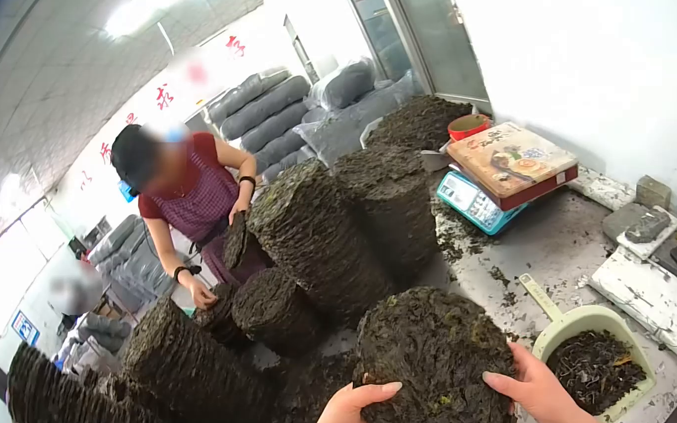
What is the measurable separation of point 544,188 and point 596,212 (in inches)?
8.34

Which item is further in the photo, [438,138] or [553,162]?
[438,138]

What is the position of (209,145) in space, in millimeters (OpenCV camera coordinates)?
(-511, -266, 1110)

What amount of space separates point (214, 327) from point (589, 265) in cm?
107.9

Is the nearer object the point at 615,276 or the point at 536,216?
the point at 615,276

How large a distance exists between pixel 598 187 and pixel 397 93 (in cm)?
133.2

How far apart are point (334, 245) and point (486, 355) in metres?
0.38

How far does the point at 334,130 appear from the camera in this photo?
1.81m

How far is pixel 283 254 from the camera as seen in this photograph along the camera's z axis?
2.017ft

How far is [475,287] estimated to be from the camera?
708mm

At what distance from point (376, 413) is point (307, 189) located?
1.309 ft

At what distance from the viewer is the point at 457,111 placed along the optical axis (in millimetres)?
1308

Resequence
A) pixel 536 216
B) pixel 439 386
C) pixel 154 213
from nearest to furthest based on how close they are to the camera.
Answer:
pixel 439 386
pixel 536 216
pixel 154 213

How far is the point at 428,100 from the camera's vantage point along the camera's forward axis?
4.453 feet

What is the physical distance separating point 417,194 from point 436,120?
30.37 inches

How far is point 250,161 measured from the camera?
1.22 metres

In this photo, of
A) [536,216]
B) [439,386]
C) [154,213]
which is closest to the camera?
[439,386]

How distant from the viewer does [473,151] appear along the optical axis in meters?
0.91

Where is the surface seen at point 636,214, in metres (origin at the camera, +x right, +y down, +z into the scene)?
(0.794, -0.029, 0.538)

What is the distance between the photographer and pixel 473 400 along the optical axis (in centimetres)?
26.3

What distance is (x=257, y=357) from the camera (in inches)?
33.70

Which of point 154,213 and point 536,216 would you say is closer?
point 536,216

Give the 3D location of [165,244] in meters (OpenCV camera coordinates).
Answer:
(-0.690, 0.101, 1.067)
